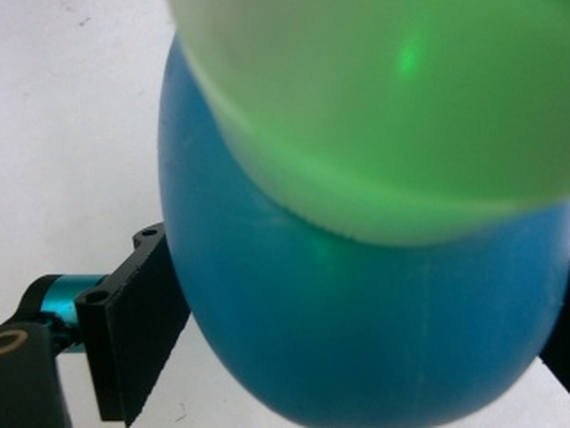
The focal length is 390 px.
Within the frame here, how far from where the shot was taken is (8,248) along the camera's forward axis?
21.1 centimetres

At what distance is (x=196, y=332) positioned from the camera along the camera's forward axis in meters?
0.199

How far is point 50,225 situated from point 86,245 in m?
0.023

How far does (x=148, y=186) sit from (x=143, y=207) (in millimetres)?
12

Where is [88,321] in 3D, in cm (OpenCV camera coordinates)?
(-3.3, 1.8, 6.7)

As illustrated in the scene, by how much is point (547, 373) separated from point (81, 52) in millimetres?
319

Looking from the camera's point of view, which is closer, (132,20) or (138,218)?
(138,218)

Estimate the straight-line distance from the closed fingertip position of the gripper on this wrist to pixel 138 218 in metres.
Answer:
0.139

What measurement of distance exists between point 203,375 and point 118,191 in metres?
0.109

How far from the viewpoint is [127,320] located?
7.2 cm

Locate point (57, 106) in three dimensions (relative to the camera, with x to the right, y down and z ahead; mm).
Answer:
(-133, -63, 232)

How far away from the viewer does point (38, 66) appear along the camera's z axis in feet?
0.785

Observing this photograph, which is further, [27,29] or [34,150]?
[27,29]

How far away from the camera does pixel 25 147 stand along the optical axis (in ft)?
0.741

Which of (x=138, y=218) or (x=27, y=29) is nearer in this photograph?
(x=138, y=218)

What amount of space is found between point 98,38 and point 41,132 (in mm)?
69

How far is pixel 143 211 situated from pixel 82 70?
99mm

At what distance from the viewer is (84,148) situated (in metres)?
0.225

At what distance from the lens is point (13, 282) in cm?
20.6

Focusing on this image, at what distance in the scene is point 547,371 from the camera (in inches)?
7.49

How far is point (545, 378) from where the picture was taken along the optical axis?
190 millimetres

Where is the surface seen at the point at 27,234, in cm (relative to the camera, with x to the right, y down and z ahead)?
(-13.8, 1.1, 21.3)

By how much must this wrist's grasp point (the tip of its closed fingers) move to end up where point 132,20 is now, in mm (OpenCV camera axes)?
(-110, -128, 135)
